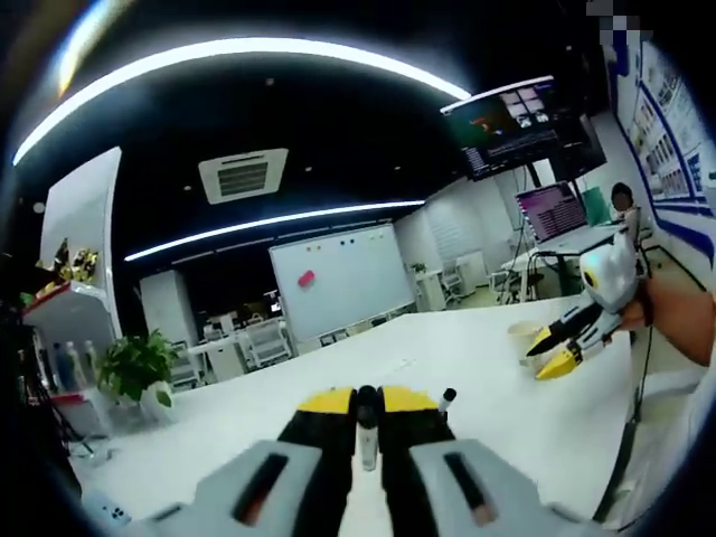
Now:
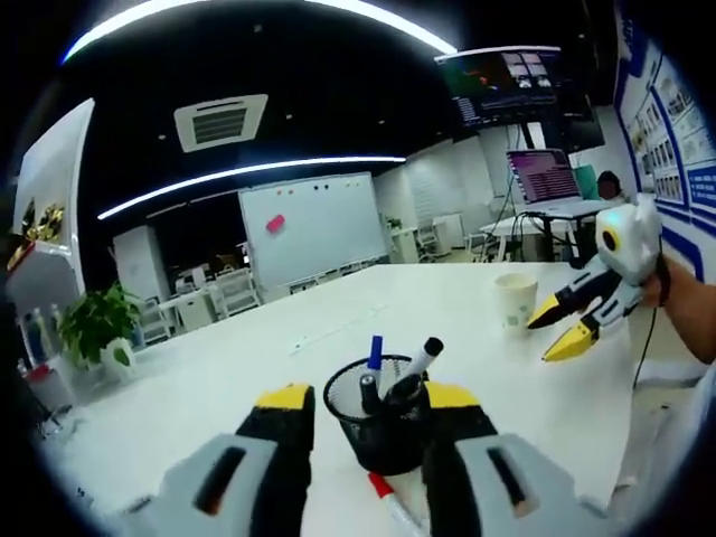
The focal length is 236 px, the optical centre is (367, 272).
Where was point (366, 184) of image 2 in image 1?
[389, 235]
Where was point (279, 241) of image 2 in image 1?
[310, 294]
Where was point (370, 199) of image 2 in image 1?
[395, 250]
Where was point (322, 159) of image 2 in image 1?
[344, 208]
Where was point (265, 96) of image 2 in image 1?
[285, 151]
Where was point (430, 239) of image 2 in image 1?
[454, 281]
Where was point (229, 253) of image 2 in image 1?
[257, 301]
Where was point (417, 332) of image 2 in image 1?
[442, 379]
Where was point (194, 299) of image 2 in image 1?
[223, 346]
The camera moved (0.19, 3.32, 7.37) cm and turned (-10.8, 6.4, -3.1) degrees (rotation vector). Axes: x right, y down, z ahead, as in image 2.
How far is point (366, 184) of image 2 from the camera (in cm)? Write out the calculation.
Match in image 1: (389, 235)
Lens distortion: small
With the camera's turn undone = (389, 235) rotated by (10.8, -6.4, 3.1) degrees = (366, 188)
Parallax in y = 188 − 184 = 4 px, too small to triangulate
Estimated depth ≈ 154.3 cm
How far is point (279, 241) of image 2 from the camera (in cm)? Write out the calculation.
Match in image 1: (310, 294)
Lens distortion: small
With the camera's turn undone = (310, 294) rotated by (10.8, -6.4, 3.1) degrees = (281, 245)
Parallax in y = 245 − 241 = 4 px, too small to triangulate
Estimated depth ≈ 125.3 cm
